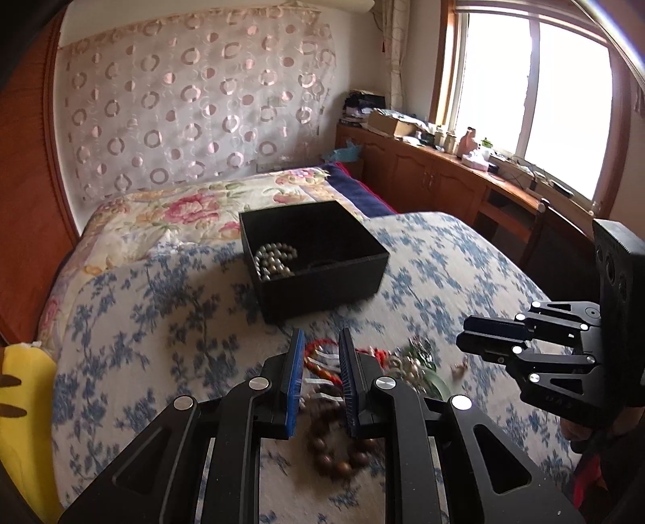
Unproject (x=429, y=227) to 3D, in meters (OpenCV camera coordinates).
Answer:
(0.192, -0.084, 0.407)

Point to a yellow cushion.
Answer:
[23,402]

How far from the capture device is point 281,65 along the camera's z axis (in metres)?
1.417

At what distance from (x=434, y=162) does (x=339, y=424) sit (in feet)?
5.012

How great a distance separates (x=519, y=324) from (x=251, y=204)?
1.067 m

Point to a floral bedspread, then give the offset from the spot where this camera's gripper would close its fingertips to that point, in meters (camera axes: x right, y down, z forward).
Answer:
(192, 202), offset (-0.605, -0.372, 0.889)

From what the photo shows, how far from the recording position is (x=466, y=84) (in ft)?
4.137

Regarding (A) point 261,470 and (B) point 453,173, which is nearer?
(A) point 261,470

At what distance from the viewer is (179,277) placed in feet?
0.858

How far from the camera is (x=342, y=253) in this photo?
0.302 meters

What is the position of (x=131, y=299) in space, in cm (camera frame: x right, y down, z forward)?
(-22.2, 2.9, 22.6)

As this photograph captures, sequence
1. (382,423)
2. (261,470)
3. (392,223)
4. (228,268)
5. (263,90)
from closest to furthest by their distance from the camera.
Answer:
(382,423) < (261,470) < (228,268) < (392,223) < (263,90)

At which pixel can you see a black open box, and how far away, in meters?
(318, 257), 0.302 meters

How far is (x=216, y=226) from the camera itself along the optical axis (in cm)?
86.9

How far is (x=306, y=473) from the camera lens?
12.9cm

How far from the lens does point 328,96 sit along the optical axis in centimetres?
176.2

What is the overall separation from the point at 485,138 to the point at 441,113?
1.721ft

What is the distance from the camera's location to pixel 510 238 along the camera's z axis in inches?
50.45

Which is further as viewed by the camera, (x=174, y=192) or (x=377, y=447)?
(x=174, y=192)

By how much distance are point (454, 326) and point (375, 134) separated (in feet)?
5.925

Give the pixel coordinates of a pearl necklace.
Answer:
[274,262]
